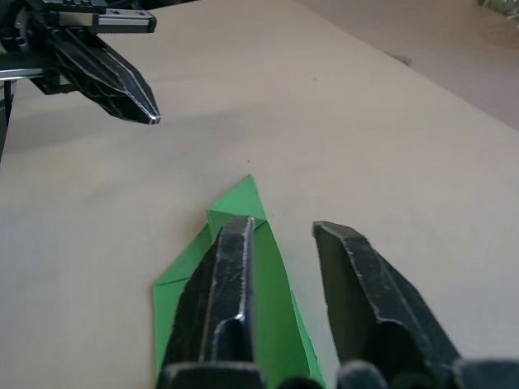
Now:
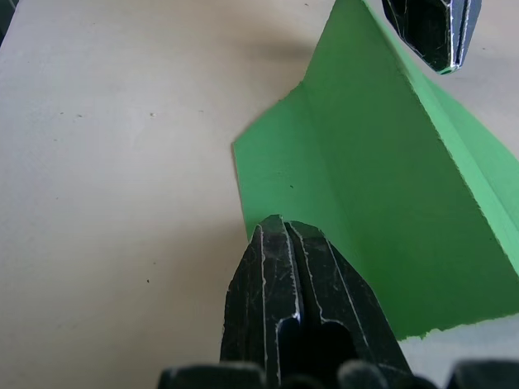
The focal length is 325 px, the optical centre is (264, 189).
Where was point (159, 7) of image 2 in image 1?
[82, 192]
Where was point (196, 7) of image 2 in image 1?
[106, 182]
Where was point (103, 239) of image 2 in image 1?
[64, 373]
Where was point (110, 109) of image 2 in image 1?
[58, 281]
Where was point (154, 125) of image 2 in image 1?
[88, 281]
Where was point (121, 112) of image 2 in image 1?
[65, 281]
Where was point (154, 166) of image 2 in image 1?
[91, 310]
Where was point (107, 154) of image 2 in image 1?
[59, 313]
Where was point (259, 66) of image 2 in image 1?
[154, 210]
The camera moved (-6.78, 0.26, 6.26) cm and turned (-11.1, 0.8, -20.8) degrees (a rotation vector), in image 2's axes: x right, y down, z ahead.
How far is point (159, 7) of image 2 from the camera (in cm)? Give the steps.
Same point in image 1: (82, 192)
Lens distortion: small
Without the rotation = (82, 192) rotated by (11.1, -0.8, 20.8) degrees = (92, 60)
Disparity in x = 92 - 159 = -67 px
Pixels from centre = 92 - 264 = -172 px
Depth = (focal length * move right - pixels from centre * move ahead) / disparity = (325 * (-6.78) - (-172) * 6.26) / (-67) = (-2203.5 - (-1076.72)) / (-67) = -1126.78 / (-67) = 16.8 cm
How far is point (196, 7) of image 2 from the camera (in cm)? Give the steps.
Same point in image 1: (106, 182)
Lens distortion: small
Without the rotation = (106, 182) rotated by (11.1, -0.8, 20.8) degrees = (119, 59)
Disparity in x = 119 - 196 = -77 px
Pixels from centre = 119 - 264 = -145 px
Depth = (focal length * move right - pixels from centre * move ahead) / disparity = (325 * (-6.78) - (-145) * 6.26) / (-77) = (-2203.5 - (-907.7)) / (-77) = -1295.8 / (-77) = 16.8 cm
